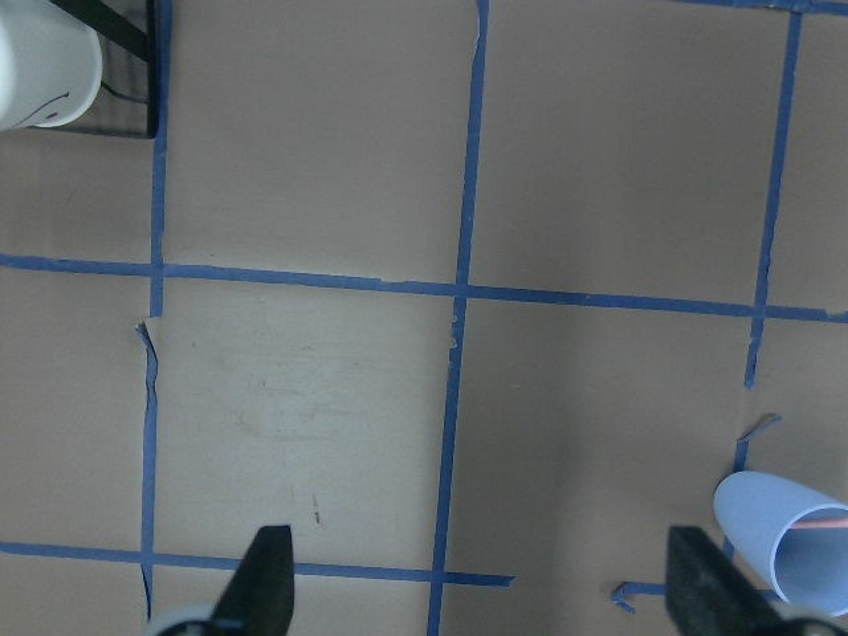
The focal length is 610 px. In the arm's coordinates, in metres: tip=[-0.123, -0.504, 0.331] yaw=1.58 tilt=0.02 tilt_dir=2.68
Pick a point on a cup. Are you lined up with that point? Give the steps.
Cup: pixel (783, 529)
Spot straight below the gripper: (439, 356)
Gap right in the picture ~ 0.225 m
Gap up in the picture ~ -0.104 m
Picture right, in the arm's axes = (cos(yaw), sin(yaw)) = (cos(1.58), sin(1.58)) = (-0.009, 1.000)
Picture up, in the arm's axes = (-sin(yaw), cos(yaw)) = (-1.000, -0.009)
Move = gap right * picture right + gap up * picture up = 0.225 * (-0.009, 1.000) + (-0.104) * (-1.000, -0.009) = (0.102, 0.226) m
New position = tip + move = (-0.123, -0.504) + (0.102, 0.226) = (-0.021, -0.278) m
Length of the move = sqrt(0.102**2 + 0.226**2) = 0.248 m
Lined up (within 0.02 m)? 0.248 >= 0.02, so no
